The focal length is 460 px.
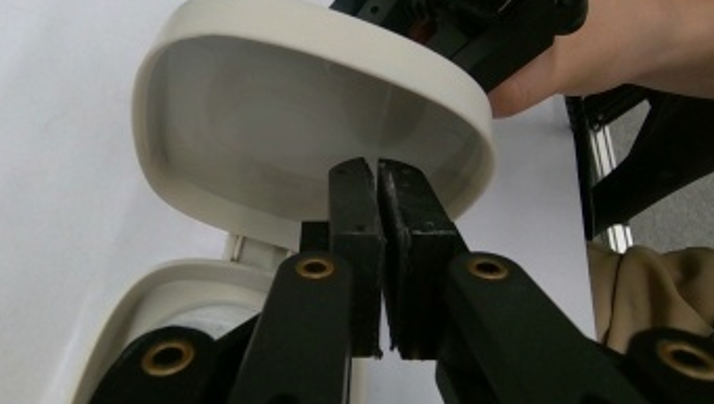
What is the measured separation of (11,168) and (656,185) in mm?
501

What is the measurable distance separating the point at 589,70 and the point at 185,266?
0.159m

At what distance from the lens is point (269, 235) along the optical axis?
5.16 inches

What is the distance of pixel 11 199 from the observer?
20.5 centimetres

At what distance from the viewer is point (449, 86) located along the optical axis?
8.3cm

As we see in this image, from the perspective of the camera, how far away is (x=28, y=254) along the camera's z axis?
199mm

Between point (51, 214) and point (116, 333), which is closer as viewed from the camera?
point (116, 333)

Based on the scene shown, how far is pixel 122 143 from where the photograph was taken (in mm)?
234

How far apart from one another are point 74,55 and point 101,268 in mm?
125

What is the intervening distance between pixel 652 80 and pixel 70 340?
285 mm

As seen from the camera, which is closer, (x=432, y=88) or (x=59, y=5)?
(x=432, y=88)

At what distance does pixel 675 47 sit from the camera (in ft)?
0.621

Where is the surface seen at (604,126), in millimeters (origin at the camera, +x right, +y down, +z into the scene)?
(721, -222, 1373)

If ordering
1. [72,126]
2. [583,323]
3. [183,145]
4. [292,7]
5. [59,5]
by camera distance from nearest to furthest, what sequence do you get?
[292,7]
[183,145]
[72,126]
[59,5]
[583,323]

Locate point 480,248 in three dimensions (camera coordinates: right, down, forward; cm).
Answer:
(7.5, 2.8, 28.6)

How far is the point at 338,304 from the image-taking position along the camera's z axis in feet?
0.212

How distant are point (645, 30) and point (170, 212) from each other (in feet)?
0.733

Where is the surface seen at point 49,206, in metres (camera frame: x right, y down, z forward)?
(-0.149, 0.002, 0.210)

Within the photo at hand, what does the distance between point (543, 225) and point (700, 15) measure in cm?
15.4

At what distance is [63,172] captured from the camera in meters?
0.218

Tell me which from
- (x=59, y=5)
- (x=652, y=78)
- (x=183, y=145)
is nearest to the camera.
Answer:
(x=183, y=145)

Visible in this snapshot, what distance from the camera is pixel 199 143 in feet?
0.372

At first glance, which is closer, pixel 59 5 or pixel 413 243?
pixel 413 243
